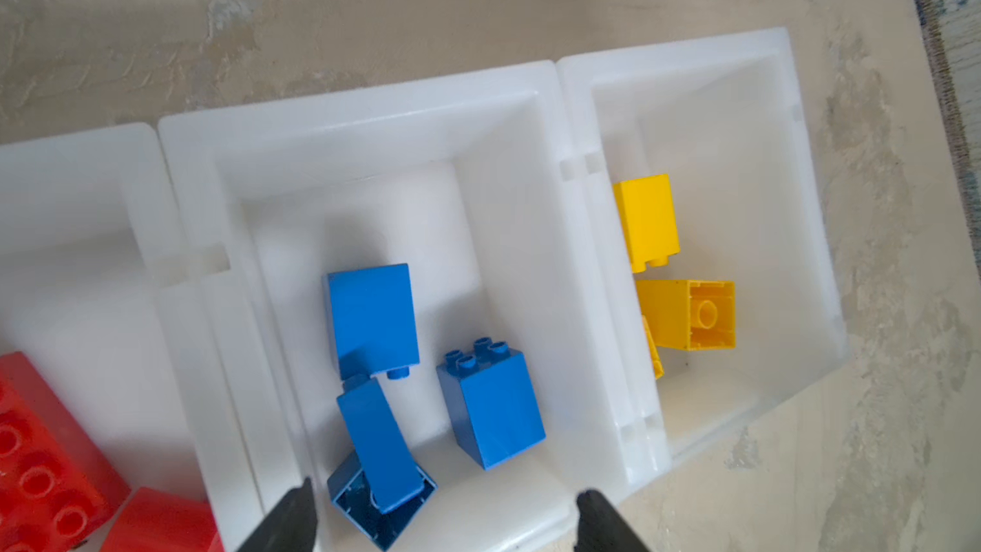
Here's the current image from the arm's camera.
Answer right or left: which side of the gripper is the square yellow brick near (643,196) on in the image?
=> right
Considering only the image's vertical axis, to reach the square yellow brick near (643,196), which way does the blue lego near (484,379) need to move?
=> up
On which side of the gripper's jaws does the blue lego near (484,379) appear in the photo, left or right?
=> right
